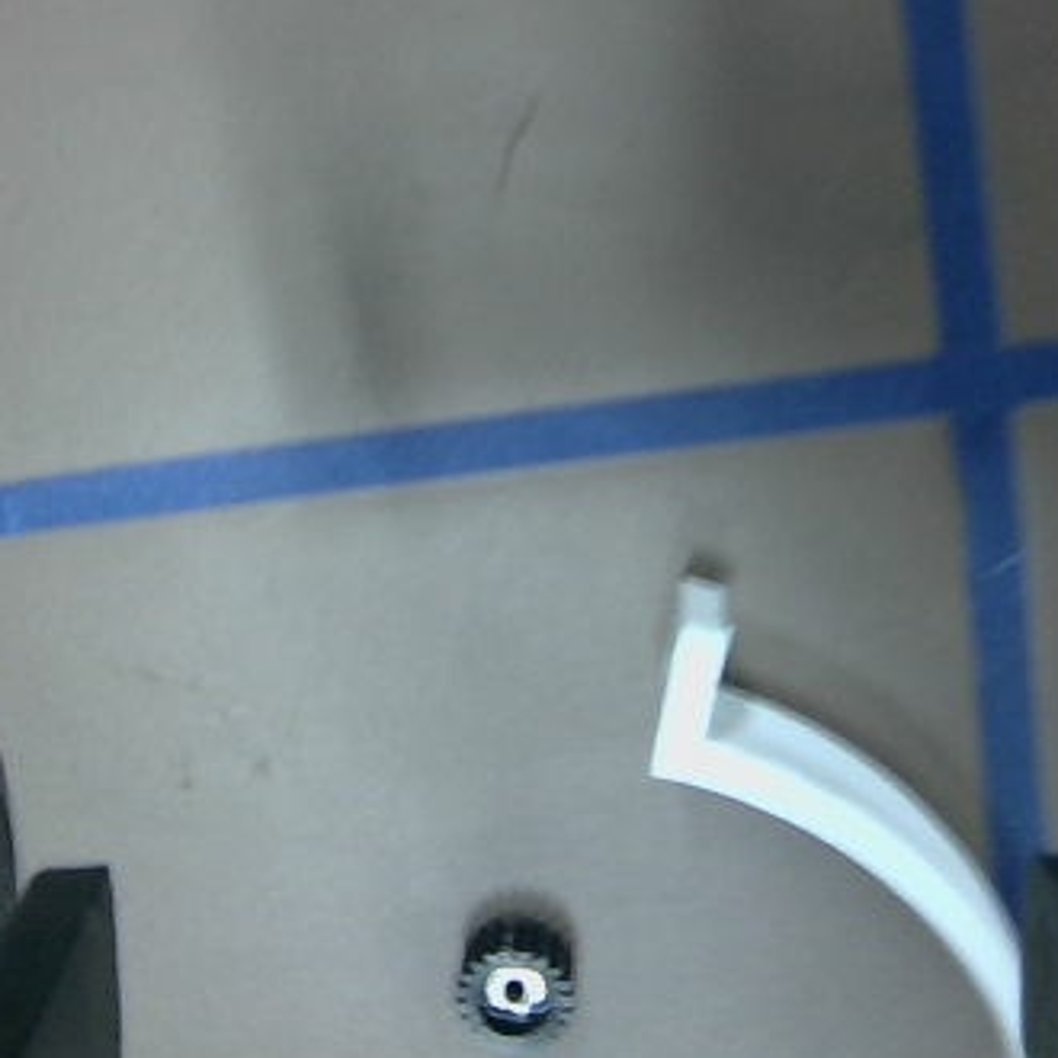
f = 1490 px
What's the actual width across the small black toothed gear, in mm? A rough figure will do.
~21 millimeters.
